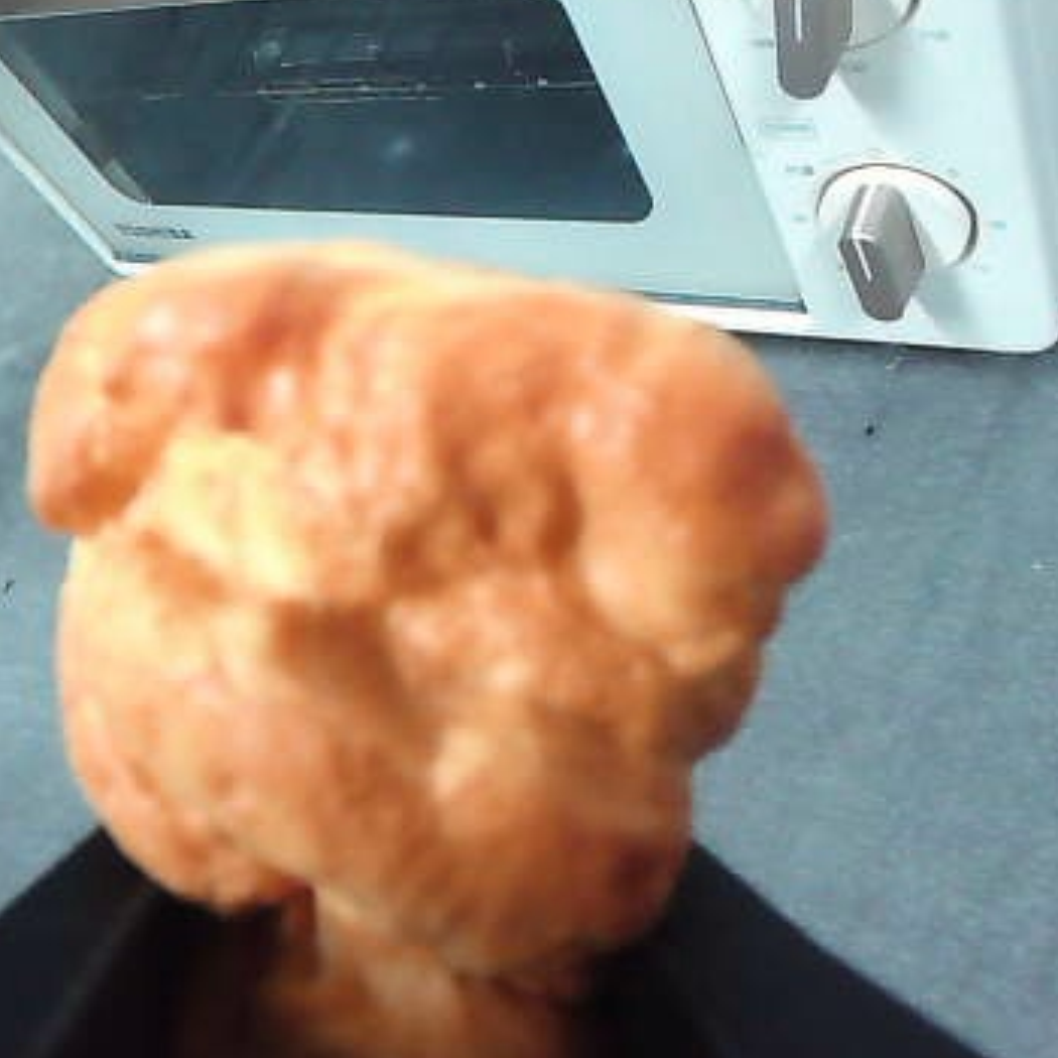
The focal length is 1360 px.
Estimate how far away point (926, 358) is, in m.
0.399
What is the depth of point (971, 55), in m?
0.280
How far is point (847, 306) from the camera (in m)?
0.367
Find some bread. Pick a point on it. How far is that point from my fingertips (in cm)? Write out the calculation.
Where the fingertips would meet: at (388, 785), depth ≈ 12.3 cm
Bread: at (415, 597), depth ≈ 7.8 cm
Ahead = object depth − fingertip depth = 7.8 − 12.3 = -4.5 cm
Right of the fingertips ≈ 0.1 cm
Down from the fingertips ≈ -2.2 cm
Distance = √(ahead² + right² + down²) = √((-4.5)² + 0.1² + (-2.2)²) = 5.0 cm
